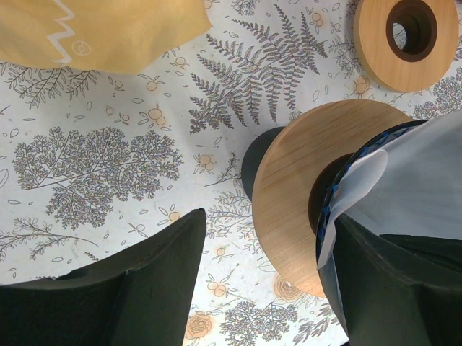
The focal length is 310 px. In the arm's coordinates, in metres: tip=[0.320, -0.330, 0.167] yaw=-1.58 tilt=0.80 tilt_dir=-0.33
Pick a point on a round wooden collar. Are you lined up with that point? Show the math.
Round wooden collar: pixel (329, 132)
Going straight down, the gripper lands at: (259, 207)
Error right in the image ≈ 0.040 m
Error up in the image ≈ 0.040 m
Image right, in the arm's axes = (cos(yaw), sin(yaw)) = (cos(-1.58), sin(-1.58)) = (-0.009, -1.000)
Image up, in the arm's axes = (-sin(yaw), cos(yaw)) = (1.000, -0.009)
Move = error right · image right + error up · image up = 0.040 · (-0.009, -1.000) + 0.040 · (1.000, -0.009) = (0.040, -0.040) m
Goal = tip + move = (0.320, -0.330) + (0.040, -0.040) = (0.360, -0.370) m
Distance to move = √(0.040² + (-0.040)²) = 0.057 m
Lined up (within 0.02 m)? 0.057 ≥ 0.02, so no
